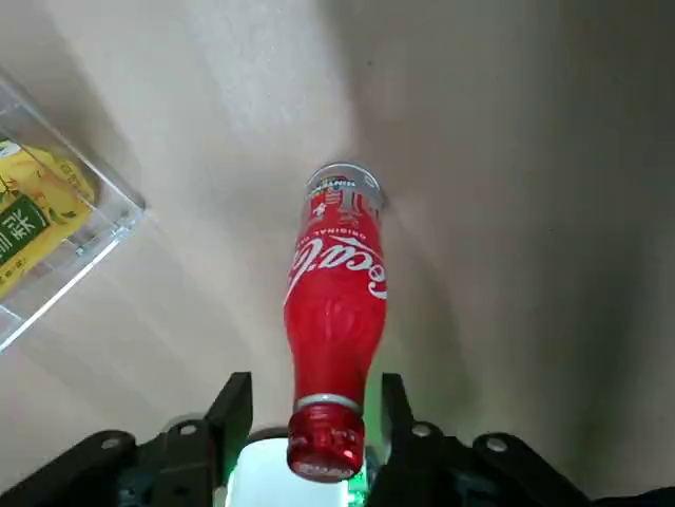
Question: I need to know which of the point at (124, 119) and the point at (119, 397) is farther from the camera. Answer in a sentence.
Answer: I'd go with the point at (119, 397).

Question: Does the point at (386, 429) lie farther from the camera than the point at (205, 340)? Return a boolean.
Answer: false

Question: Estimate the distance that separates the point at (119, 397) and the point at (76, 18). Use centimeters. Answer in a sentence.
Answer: It's about 39cm.

